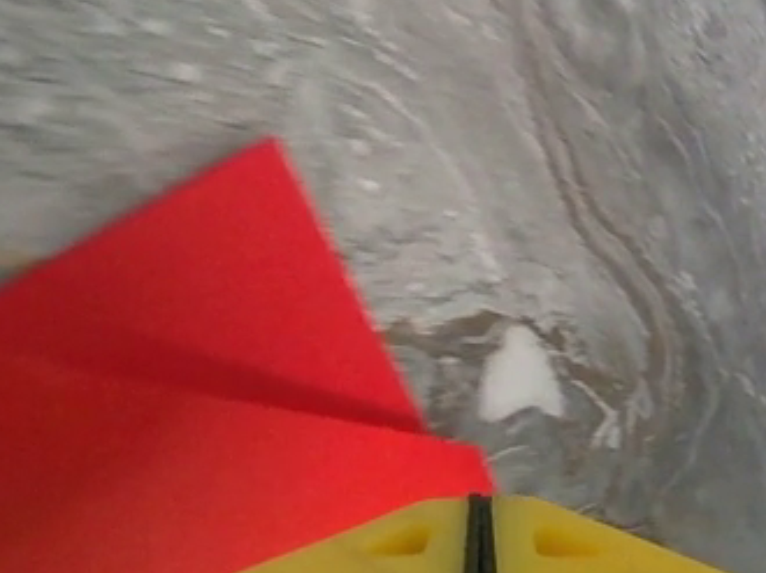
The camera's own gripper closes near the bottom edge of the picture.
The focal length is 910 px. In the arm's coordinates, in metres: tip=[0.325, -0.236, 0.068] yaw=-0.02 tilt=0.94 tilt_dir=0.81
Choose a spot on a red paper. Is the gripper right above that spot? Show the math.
Red paper: at (110, 437)
Where the gripper would land: (234, 500)
Gap right in the picture ≈ -0.019 m
Gap up in the picture ≈ 0.010 m
Picture right, in the arm's axes = (cos(yaw), sin(yaw)) = (cos(-0.02), sin(-0.02)) = (1.000, -0.020)
Picture up, in the arm's axes = (-sin(yaw), cos(yaw)) = (0.020, 1.000)
Move = gap right × picture right + gap up × picture up = -0.019 × (1.000, -0.020) + 0.010 × (0.020, 1.000) = (-0.019, 0.010) m
New position = tip + move = (0.325, -0.236) + (-0.019, 0.010) = (0.306, -0.226) m
Distance to move = √((-0.019)² + 0.010²) = 0.021 m
Lined up (within 0.02 m)? 0.021 ≥ 0.02, so no
